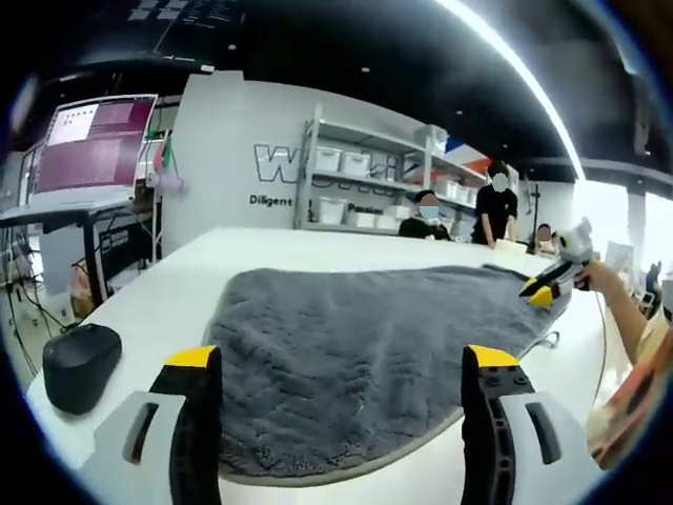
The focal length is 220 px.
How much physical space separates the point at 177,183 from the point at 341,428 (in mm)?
2455

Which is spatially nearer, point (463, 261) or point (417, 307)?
point (417, 307)

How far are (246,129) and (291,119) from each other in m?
0.610

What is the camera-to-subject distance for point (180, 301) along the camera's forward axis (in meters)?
0.222

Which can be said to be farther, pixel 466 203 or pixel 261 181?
pixel 466 203

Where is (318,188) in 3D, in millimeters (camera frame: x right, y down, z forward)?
(-291, -821, 2828)

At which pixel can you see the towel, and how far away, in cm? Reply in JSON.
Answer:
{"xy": [358, 347], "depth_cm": 18.2}

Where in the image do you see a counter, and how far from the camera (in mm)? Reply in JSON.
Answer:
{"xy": [158, 317], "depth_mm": 174}

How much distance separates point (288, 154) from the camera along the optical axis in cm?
260.0

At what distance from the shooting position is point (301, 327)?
0.672 feet

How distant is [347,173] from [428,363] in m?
2.340

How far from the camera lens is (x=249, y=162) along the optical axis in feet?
7.978

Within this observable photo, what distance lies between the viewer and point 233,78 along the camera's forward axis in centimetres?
198.0

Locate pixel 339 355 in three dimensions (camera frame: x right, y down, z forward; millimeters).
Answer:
(-1, 84, 169)

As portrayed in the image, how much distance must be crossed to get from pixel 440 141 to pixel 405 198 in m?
1.055

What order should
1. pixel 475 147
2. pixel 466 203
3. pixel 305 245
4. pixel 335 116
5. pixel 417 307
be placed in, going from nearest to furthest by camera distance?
pixel 417 307
pixel 305 245
pixel 335 116
pixel 466 203
pixel 475 147

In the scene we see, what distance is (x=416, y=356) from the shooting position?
0.175 m

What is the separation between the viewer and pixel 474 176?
3.193 m

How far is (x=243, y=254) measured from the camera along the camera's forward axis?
0.504 meters
